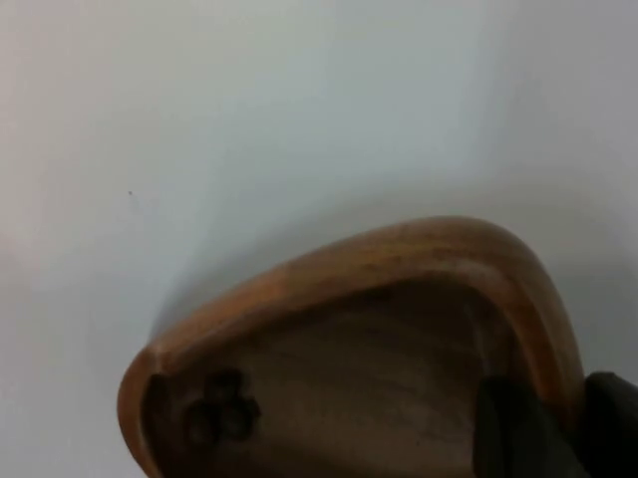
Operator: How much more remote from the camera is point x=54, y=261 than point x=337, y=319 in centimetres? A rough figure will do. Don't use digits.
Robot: Three centimetres.
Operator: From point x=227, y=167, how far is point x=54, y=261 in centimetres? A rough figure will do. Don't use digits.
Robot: Five centimetres.
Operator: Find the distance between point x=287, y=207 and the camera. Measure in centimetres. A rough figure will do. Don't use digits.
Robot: Fourteen centimetres.
